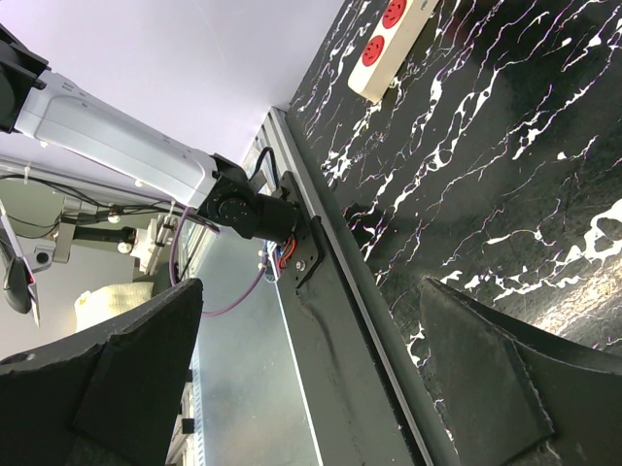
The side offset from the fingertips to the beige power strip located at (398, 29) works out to 95 millimeters right.
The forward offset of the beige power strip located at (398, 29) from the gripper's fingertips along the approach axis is 359 millimeters.
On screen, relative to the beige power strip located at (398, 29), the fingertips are lower.
